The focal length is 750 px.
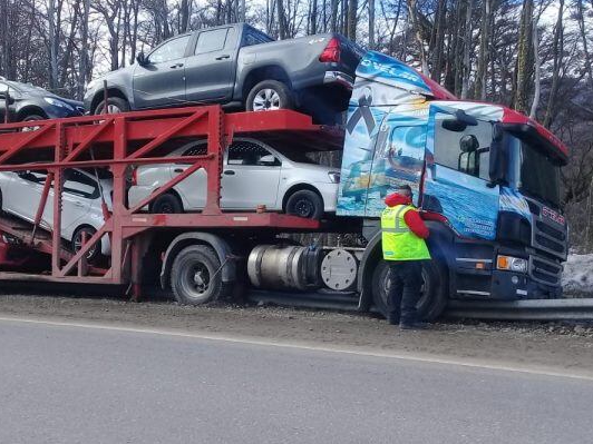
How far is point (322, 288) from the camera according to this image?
442 inches

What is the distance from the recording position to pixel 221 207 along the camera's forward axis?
38.3ft

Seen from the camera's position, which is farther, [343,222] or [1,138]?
[1,138]

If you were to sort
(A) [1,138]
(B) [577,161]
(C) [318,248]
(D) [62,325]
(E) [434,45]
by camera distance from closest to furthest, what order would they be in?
(D) [62,325] < (C) [318,248] < (A) [1,138] < (E) [434,45] < (B) [577,161]

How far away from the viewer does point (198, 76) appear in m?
12.0

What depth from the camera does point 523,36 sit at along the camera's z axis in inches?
725

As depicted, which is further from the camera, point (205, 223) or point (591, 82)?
point (591, 82)

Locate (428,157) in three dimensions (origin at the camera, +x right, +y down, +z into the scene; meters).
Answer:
(1.72, -0.84, 9.84)

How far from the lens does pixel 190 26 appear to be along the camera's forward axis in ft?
93.5

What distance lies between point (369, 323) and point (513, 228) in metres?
2.25

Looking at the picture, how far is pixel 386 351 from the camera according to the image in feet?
25.9

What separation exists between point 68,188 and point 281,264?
4.52 m

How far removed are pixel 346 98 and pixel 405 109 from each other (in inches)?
59.9

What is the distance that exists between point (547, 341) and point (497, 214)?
5.37 ft

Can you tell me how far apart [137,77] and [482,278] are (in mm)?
6847

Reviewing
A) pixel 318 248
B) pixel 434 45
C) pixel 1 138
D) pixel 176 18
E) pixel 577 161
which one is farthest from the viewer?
pixel 577 161

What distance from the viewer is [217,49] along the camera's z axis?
11892 mm

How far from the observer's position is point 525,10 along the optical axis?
18.9 metres

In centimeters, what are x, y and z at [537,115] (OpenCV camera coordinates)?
(943, -418, 2969)

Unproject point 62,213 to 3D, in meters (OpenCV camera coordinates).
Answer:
(-4.20, -0.16, 13.42)

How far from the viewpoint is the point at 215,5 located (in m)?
27.5

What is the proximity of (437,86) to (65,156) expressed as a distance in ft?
20.6

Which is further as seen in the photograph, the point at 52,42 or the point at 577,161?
the point at 577,161
